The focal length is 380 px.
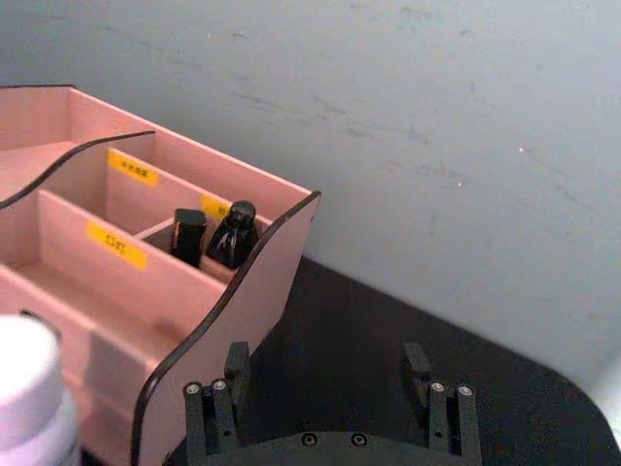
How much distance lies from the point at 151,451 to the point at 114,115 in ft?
0.957

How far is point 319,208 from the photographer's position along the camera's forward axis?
0.460 meters

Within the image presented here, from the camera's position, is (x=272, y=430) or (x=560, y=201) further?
(x=560, y=201)

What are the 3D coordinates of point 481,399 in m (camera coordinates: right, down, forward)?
(0.164, 0.157, 0.358)

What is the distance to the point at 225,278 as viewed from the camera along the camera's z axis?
246mm

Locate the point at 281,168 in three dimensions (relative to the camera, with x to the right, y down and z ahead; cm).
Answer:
(-3.1, -7.7, 45.8)

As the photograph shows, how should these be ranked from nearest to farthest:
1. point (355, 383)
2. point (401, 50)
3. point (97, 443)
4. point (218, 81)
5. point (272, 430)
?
point (97, 443) < point (272, 430) < point (355, 383) < point (401, 50) < point (218, 81)

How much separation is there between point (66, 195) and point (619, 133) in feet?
1.513

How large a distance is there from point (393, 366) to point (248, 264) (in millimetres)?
209

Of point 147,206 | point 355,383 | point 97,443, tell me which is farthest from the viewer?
point 355,383

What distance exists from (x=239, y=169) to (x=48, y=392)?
0.759 feet

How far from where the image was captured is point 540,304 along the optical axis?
0.411m

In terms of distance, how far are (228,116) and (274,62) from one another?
86 mm

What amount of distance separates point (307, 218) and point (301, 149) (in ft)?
0.527

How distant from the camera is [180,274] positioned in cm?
23.5

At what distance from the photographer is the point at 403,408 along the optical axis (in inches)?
12.81

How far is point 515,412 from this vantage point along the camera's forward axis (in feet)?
1.174

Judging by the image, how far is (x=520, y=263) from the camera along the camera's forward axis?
40.2 centimetres

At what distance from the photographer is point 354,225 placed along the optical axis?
0.453 m

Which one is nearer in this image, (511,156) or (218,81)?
(511,156)

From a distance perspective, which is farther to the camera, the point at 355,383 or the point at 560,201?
the point at 560,201

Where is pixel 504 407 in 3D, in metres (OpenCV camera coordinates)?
(0.186, 0.165, 0.358)

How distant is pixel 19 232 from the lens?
264 millimetres
